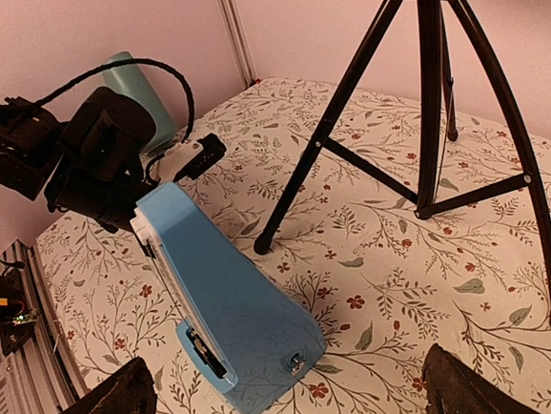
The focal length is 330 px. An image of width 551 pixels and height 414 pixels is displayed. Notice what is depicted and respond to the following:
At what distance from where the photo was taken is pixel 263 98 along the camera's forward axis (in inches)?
28.85

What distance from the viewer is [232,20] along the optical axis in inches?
29.93

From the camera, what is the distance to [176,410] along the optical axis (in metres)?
0.259

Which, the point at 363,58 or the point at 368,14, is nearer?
the point at 363,58

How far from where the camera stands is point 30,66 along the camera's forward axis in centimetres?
47.3

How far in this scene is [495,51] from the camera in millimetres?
403

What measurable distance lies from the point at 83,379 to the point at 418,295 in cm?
38.4

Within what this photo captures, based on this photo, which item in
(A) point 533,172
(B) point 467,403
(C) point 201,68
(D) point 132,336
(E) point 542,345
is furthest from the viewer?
(C) point 201,68

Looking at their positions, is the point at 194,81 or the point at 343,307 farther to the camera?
the point at 194,81

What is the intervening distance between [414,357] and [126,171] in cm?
30.6

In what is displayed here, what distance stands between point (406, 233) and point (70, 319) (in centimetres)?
45.4

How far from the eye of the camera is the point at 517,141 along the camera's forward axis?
188 mm

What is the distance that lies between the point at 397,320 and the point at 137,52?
0.719 metres

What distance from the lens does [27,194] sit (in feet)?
0.783

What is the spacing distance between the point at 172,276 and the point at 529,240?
370 mm

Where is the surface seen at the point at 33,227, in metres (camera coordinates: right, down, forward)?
(-0.544, 0.044, 0.591)

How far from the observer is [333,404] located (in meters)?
0.237

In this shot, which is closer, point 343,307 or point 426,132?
point 426,132

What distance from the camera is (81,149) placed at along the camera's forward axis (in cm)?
24.0

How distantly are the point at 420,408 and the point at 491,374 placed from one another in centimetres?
7.1

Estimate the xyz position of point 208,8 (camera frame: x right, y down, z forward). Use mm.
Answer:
(-175, -507, 713)

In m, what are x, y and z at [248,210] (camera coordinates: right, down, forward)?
(-0.038, 0.005, 0.449)

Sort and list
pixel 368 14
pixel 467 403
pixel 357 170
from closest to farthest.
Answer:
pixel 467 403 → pixel 357 170 → pixel 368 14
